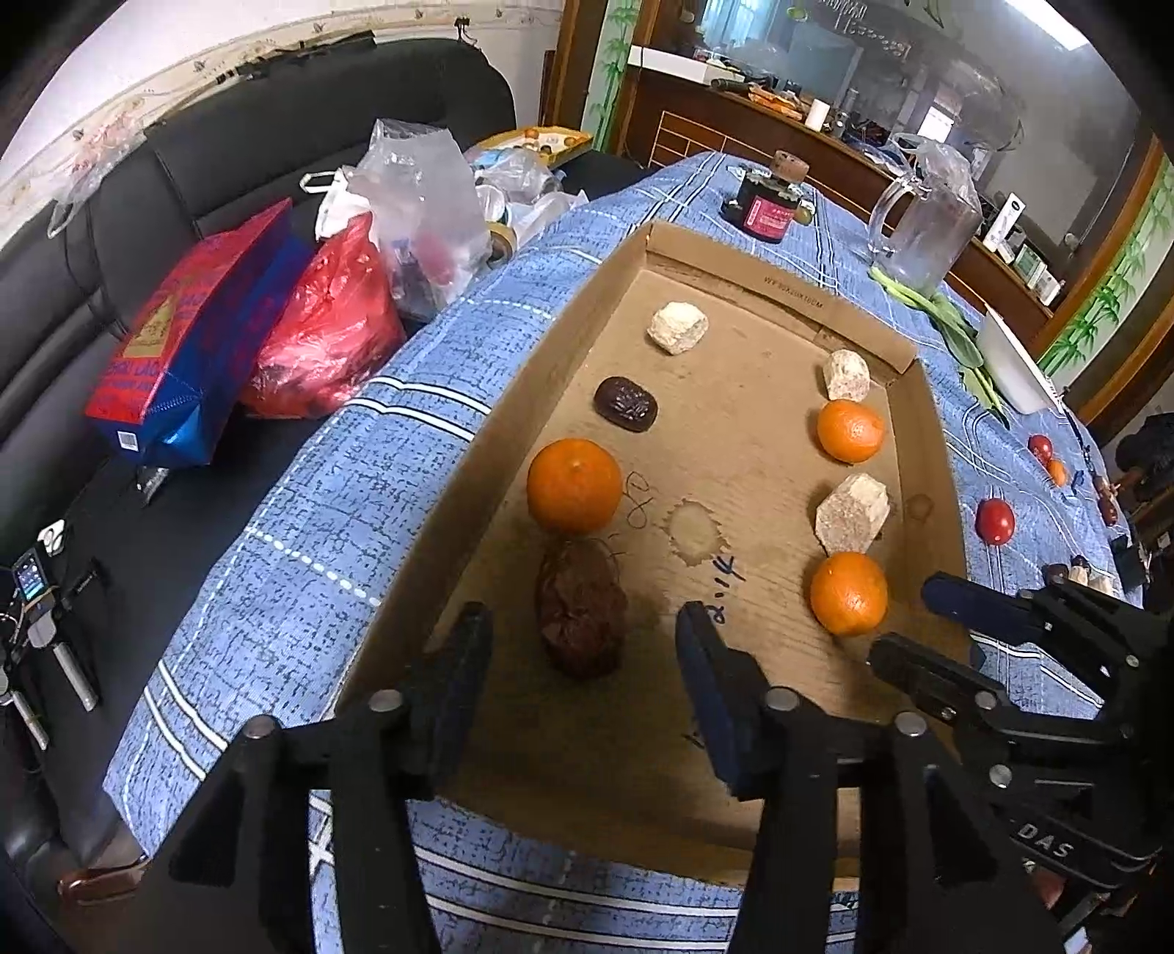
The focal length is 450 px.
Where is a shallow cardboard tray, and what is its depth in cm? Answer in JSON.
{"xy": [929, 470], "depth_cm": 19.7}
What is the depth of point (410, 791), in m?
0.061
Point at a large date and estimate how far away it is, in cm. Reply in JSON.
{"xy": [582, 615], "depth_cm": 12.6}
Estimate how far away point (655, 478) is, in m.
0.182
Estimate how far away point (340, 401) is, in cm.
51.3
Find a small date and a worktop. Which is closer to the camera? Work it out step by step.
Small date: at (626, 402), depth ≈ 18.2 cm
Worktop: at (309, 528), depth ≈ 13.7 cm
Comparison: 13.7 < 18.2
Answer: worktop
